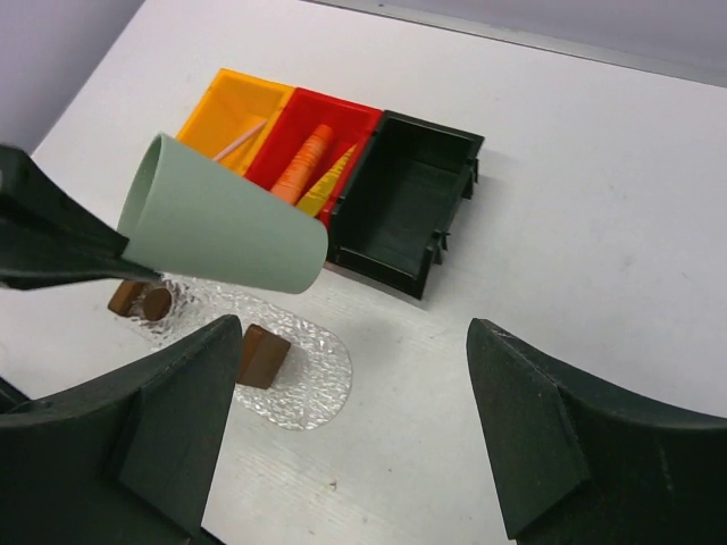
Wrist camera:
Q1. ok so the orange tube at pixel x=291, y=182 and the green cup, which one is further away from the camera in this shot
Tell me briefly.
A1. Farther: the orange tube

Q2. Set the gripper width for the green cup: how wide is it? Tell me briefly.
A2. Looks like 7.1 cm.

Q3. Find the real distance, not the image one, between the orange tube at pixel x=291, y=182 and the green cup at pixel x=195, y=220. Tell me briefly.
A3. About 29.1 cm apart.

Q4. Quick question, how long is the green cup? Tell me briefly.
A4. Around 14.2 cm long.

